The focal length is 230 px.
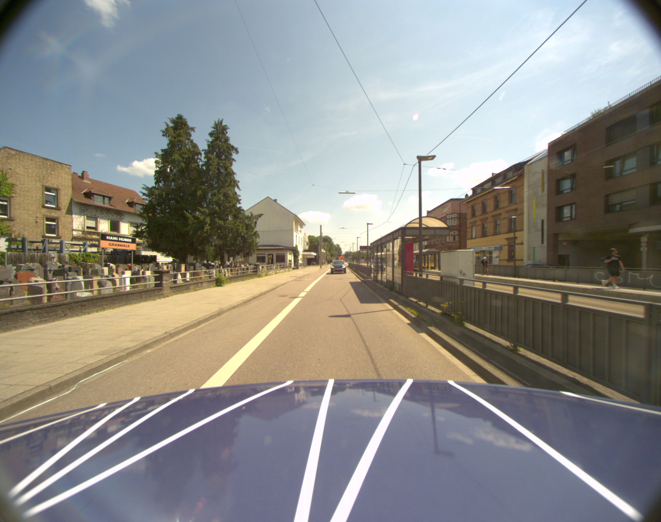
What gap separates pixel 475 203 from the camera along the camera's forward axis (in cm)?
4022

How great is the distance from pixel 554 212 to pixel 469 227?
16807mm

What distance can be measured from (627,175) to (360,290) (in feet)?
81.0

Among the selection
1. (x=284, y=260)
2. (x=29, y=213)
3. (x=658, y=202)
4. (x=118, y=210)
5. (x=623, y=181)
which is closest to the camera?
(x=658, y=202)

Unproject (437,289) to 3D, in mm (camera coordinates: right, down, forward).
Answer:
(2640, 650, 5774)

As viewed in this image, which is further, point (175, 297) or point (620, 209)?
point (620, 209)

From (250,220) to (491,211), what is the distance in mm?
35175

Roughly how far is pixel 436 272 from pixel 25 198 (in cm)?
4277

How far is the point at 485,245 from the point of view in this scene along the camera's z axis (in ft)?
122

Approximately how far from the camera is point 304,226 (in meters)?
54.6

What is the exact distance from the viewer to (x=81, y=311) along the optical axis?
5.93 metres

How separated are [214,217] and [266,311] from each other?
54.7ft

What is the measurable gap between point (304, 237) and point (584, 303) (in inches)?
1907

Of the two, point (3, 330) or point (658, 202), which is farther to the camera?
point (658, 202)

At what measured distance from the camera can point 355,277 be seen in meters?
19.8

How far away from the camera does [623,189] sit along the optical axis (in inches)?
744

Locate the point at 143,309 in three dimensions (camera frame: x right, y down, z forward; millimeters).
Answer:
(-6081, 1471, 7501)

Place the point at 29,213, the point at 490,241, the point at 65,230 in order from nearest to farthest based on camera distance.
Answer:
the point at 29,213 < the point at 65,230 < the point at 490,241

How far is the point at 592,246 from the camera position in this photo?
82.6 feet

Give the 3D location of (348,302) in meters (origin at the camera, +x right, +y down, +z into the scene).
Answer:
(0.62, 1.47, 8.63)

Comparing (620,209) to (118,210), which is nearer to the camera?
(620,209)

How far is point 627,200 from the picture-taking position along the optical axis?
18.8 meters

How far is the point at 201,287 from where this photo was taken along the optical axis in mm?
11248
